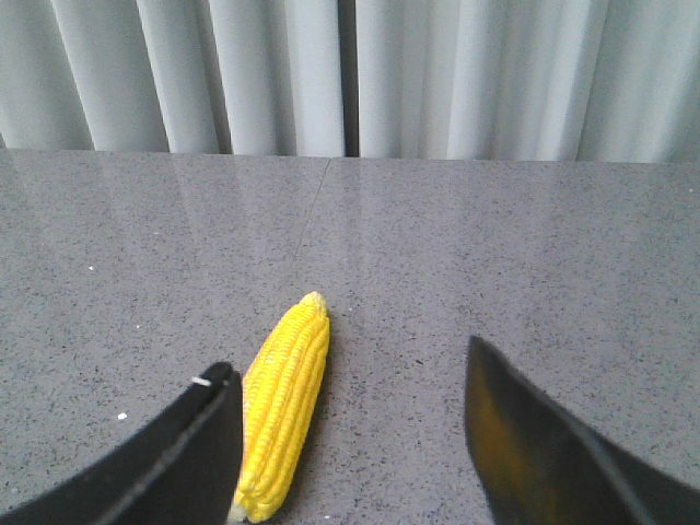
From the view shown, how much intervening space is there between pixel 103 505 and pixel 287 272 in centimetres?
43.5

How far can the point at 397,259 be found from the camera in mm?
513

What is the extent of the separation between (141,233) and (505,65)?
460 mm

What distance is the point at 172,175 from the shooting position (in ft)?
2.214

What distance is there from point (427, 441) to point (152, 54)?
0.575 meters

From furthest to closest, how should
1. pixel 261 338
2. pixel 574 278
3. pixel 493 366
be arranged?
1. pixel 574 278
2. pixel 261 338
3. pixel 493 366

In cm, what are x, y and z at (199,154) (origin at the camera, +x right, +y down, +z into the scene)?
(-19.6, -12.7, 72.2)

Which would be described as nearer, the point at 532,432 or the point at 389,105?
the point at 532,432

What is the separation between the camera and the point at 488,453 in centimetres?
10.3

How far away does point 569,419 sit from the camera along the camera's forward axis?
0.085 m

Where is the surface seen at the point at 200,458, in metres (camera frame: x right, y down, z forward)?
(-0.024, 0.034, 0.088)

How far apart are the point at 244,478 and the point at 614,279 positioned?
0.360 m

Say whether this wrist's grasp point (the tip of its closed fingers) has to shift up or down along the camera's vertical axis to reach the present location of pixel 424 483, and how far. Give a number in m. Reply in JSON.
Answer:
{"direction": "down", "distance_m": 0.107}

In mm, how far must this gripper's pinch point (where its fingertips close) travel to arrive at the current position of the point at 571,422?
46

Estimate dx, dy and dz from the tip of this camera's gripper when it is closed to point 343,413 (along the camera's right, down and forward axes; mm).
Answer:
(-5, 79, 249)

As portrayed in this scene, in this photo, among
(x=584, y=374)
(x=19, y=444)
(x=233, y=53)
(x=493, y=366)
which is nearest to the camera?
(x=493, y=366)

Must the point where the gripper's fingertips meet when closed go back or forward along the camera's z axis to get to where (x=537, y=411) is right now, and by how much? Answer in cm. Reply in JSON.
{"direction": "back", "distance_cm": 3.0}

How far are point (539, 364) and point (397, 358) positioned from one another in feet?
0.340

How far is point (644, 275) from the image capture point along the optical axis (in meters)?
0.481

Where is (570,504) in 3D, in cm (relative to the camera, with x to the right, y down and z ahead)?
(2.8, 3.2, 6.9)

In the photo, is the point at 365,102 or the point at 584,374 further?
the point at 365,102

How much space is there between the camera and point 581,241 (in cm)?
52.7

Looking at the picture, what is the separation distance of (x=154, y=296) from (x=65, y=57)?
0.422 meters

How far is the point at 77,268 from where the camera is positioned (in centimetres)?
51.5

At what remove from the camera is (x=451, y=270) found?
0.495m

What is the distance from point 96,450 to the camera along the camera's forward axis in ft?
1.137

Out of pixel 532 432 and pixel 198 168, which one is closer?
pixel 532 432
